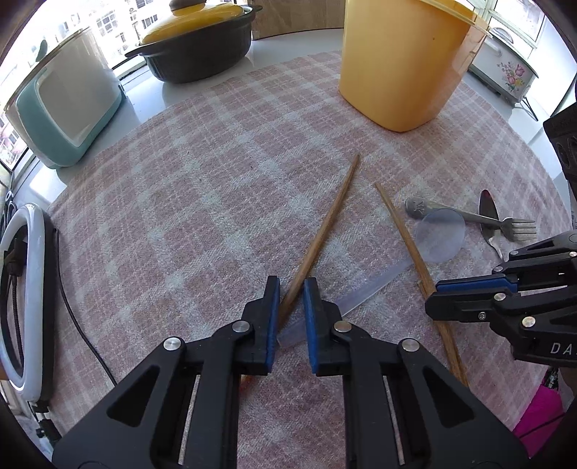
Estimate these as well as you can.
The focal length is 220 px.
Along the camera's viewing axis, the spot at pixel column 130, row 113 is twenty centimetres out.
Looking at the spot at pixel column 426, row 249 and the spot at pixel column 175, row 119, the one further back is the spot at pixel column 175, row 119.
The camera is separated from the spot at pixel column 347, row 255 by thirteen centimetres.
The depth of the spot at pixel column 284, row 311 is twelve centimetres.
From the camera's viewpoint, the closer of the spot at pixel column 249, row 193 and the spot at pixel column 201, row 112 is the spot at pixel column 249, row 193.
